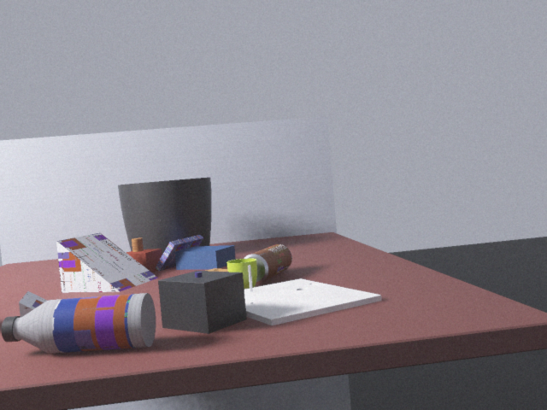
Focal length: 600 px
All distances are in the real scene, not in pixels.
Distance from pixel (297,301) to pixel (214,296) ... 15 cm
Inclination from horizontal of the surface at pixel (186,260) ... 90°
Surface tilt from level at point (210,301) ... 90°
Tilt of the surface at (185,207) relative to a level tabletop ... 85°
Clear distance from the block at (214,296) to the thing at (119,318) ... 4 cm
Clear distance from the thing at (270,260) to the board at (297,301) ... 5 cm
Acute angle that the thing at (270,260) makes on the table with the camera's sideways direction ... 69°
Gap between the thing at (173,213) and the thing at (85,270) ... 18 cm
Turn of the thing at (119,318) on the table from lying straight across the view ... 4°
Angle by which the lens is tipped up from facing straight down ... 87°
